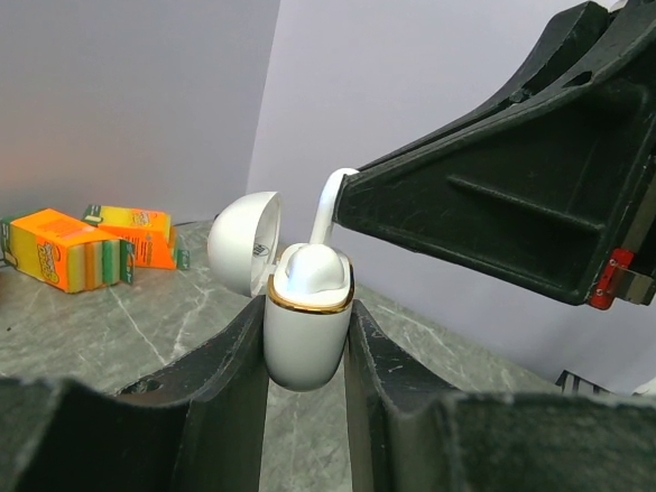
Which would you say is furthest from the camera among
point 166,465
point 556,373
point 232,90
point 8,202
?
point 232,90

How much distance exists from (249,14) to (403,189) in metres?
0.78

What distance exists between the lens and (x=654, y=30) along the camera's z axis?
4.73 inches

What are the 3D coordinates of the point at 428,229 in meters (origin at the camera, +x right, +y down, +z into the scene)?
(0.031, -0.005, 0.136)

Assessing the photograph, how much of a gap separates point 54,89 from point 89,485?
709 millimetres

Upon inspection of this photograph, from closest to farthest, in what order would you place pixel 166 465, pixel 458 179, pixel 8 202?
1. pixel 166 465
2. pixel 458 179
3. pixel 8 202

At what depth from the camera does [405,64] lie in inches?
28.64

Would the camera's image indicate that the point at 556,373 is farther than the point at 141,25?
Yes

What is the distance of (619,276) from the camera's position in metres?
0.13

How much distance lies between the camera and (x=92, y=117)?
26.02 inches

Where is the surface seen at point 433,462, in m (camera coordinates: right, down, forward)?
(0.009, 0.018, 0.036)

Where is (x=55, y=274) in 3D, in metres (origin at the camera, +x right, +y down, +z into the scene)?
(-0.362, 0.037, 0.578)

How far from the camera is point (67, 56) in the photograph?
60.0cm

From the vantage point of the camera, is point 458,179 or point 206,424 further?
point 458,179

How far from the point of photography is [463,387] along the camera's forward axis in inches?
23.96

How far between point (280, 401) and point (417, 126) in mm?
493

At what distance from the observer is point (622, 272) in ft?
0.43

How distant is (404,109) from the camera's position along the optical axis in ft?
2.44

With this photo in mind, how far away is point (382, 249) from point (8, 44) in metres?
0.63

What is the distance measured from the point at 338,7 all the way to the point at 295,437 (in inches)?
27.33

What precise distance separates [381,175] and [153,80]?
693 millimetres

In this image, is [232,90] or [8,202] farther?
[232,90]

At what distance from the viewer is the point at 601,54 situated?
0.429ft
